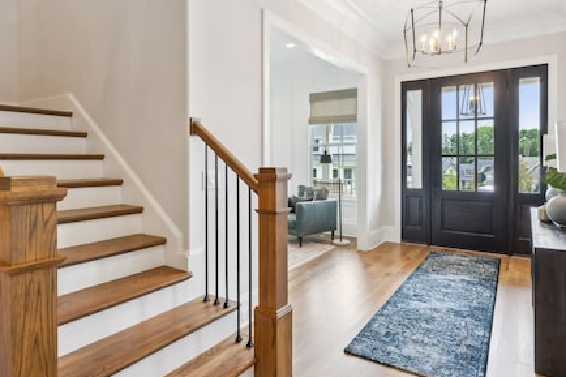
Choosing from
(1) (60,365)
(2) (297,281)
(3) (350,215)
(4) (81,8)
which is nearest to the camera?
(1) (60,365)

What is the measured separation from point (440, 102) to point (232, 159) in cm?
414

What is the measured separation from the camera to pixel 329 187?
6837mm

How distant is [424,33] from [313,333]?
161 inches

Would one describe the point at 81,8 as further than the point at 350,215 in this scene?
No

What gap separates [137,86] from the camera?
8.48 feet

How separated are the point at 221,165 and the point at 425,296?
227 centimetres

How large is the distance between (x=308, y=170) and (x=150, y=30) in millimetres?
4750

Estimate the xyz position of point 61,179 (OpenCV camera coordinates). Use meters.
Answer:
(-1.51, -0.06, 2.55)

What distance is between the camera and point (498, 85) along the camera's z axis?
505 centimetres

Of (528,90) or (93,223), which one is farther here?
(528,90)

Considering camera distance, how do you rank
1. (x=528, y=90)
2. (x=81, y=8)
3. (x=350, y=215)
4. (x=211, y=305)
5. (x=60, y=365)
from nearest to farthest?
(x=60, y=365) < (x=211, y=305) < (x=81, y=8) < (x=528, y=90) < (x=350, y=215)

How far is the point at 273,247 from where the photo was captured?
202 centimetres

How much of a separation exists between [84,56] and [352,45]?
3.03 meters

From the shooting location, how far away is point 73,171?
2.66 meters

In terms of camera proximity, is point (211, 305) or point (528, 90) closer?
point (211, 305)

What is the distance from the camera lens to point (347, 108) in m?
6.43

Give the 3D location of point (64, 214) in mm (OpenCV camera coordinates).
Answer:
(-1303, 153, 2241)

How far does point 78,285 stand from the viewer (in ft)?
6.45

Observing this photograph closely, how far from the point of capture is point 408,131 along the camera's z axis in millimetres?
5643

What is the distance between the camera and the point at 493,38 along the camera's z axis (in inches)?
197

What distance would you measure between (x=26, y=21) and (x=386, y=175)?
4816 mm

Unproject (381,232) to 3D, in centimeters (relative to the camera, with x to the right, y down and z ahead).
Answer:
(140, 62, 577)
